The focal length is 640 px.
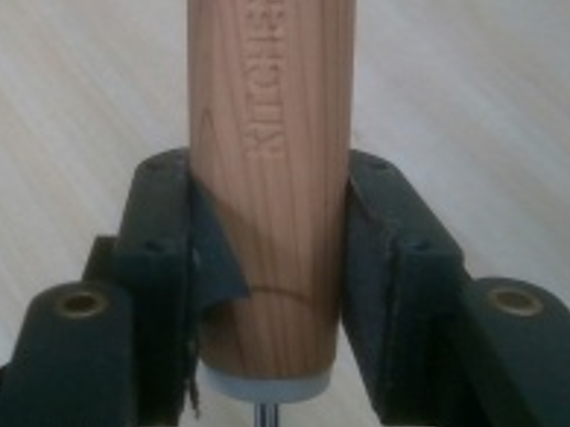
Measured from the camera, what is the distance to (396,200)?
8.9 cm

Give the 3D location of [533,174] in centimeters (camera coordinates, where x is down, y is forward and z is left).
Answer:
(-1.1, 18.6, -6.8)

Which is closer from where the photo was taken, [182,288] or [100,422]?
[100,422]

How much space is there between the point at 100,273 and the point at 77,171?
0.421 feet

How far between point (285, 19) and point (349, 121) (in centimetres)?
1.8

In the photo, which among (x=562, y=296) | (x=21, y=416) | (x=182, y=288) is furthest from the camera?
(x=562, y=296)

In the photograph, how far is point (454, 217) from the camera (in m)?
0.186

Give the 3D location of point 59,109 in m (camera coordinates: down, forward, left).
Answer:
(-0.034, 0.202, 0.075)

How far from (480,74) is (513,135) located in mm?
20

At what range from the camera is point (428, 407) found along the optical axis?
85mm

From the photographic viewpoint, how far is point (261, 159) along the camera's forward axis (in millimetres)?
89

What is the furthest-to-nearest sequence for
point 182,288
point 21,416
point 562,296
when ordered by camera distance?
point 562,296
point 182,288
point 21,416

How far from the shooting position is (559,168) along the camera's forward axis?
18.6 cm

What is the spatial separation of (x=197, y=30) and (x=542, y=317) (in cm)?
5.6

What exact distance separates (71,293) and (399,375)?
41 mm

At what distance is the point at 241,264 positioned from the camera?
0.304 feet

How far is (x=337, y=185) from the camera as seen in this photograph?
9.4 cm

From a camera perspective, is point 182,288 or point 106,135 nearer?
point 182,288

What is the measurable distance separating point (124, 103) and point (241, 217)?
0.124 m

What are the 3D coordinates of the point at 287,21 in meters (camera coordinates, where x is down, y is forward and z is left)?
(-0.026, 0.084, 0.000)

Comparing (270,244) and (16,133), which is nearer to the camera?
(270,244)

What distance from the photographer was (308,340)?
96 millimetres

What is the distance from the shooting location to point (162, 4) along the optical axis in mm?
206
